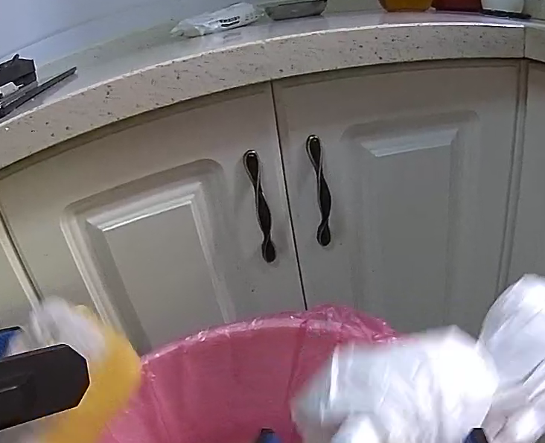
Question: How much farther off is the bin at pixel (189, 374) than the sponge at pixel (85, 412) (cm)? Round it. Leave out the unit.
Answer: 12

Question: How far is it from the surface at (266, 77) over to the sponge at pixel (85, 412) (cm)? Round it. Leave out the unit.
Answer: 33

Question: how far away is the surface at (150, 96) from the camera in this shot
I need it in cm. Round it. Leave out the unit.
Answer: 39

